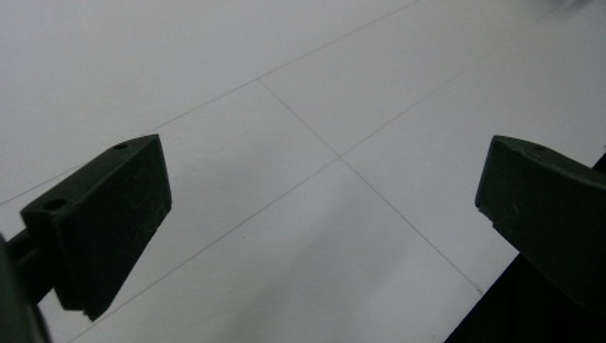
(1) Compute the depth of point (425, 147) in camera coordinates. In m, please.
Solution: 0.208 m
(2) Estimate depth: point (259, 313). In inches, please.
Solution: 5.9 in
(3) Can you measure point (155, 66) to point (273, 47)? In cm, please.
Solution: 9.5 cm
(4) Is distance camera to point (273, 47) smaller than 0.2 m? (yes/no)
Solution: No
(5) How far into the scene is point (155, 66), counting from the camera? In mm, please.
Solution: 241 mm
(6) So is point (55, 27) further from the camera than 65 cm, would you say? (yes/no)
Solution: No
